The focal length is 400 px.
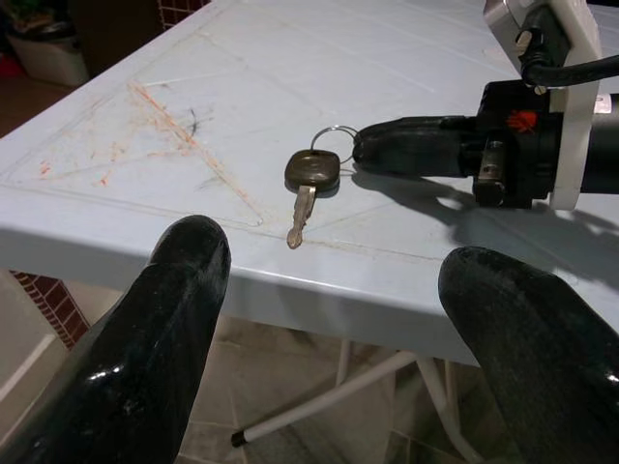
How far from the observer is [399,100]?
0.347m

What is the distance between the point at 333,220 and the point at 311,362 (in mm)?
747

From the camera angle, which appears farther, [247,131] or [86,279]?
[247,131]

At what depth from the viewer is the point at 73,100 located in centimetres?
30.7

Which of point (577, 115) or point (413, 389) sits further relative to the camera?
point (413, 389)

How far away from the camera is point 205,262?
3.24 inches

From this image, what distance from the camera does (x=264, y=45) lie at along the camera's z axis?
0.425m

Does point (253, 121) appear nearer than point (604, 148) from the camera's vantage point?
No

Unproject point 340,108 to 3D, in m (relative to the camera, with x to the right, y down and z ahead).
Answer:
(0.024, -0.099, 0.326)

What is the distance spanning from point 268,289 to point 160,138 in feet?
0.491

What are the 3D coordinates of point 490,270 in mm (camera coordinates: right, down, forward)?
(38, 9, 83)

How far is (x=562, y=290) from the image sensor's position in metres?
0.069

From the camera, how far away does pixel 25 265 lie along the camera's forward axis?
0.745 feet

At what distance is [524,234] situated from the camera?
0.224 meters

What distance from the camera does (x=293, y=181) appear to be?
23.8 cm

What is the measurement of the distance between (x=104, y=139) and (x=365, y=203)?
7.23 inches

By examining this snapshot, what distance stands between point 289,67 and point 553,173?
0.281m
